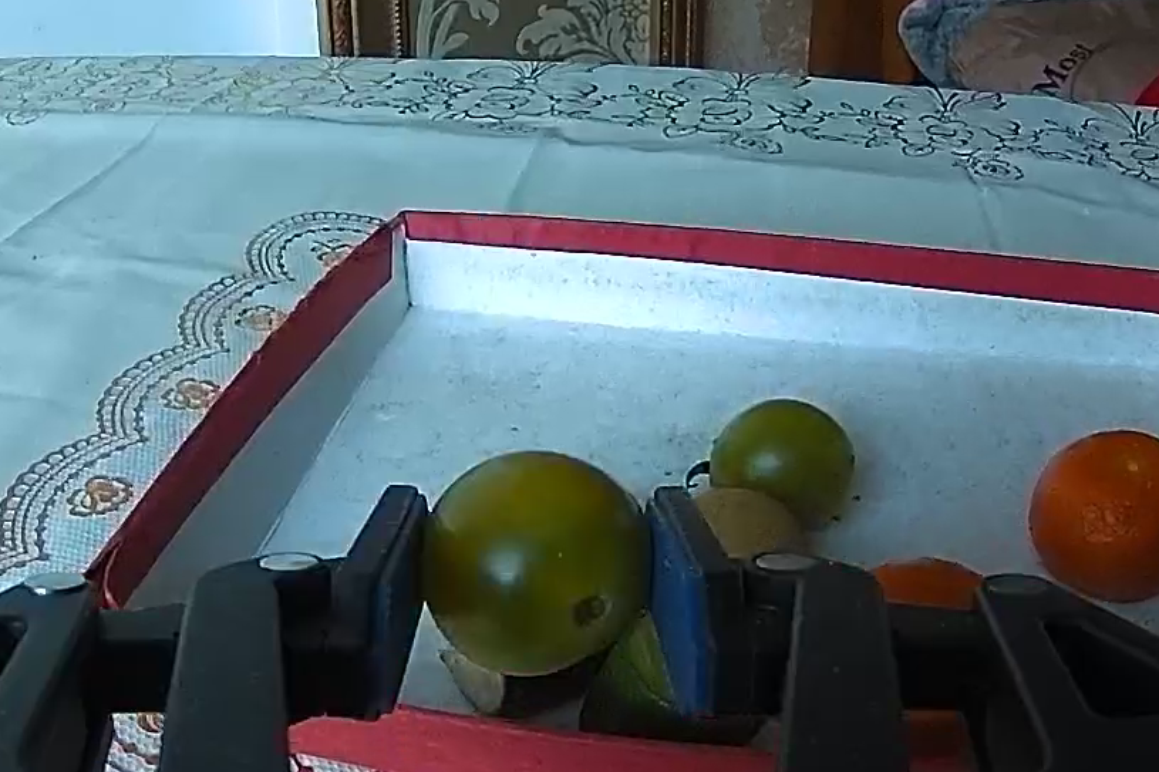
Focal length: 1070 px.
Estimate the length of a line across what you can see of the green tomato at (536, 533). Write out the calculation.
Physical size ~ 3.2 cm
Edge pixels: (536, 451), (536, 677)
Apparent size = 677 - 451 = 226 px
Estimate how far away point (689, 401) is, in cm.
30.6
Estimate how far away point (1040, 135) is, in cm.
53.3
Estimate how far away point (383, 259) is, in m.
0.33
